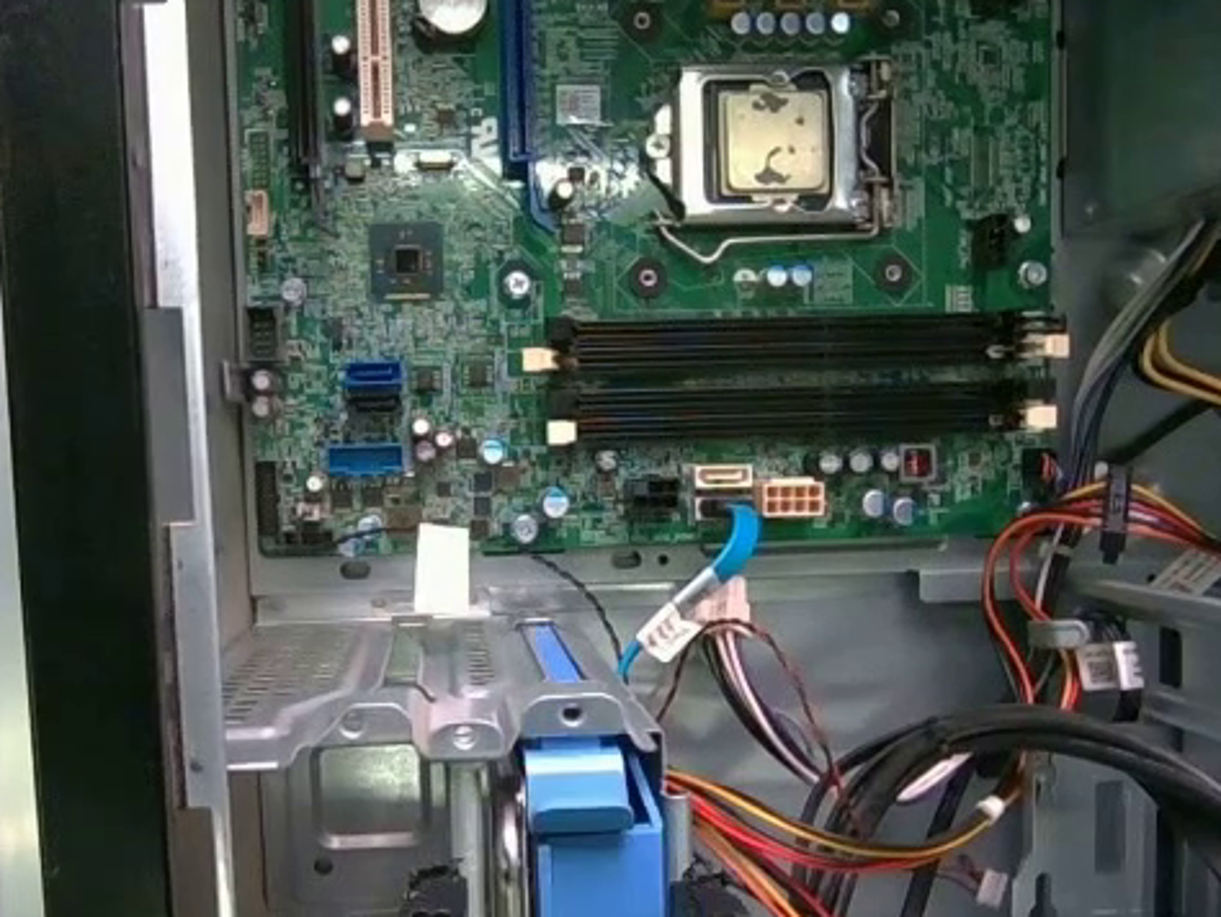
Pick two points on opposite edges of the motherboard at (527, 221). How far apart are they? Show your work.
Actual size ≈ 24.4 cm
Opposite edges: (240, 229), (1048, 208)
Size in pixels = sqrt((1048 - 240)^2 + (229 - 208)^2) = 808 px
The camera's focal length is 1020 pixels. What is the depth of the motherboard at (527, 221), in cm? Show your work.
Distance from the camera = focal length * actual size / size in pixels = 1020 * 24.4 / 808 = 30.8 cm
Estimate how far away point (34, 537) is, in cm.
14.7
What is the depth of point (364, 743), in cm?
16.8
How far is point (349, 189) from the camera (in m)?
0.298
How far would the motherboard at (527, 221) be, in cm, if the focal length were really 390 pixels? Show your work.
Distance from the camera = focal length * actual size / size in pixels = 390 * 24.4 / 808 = 11.8 cm
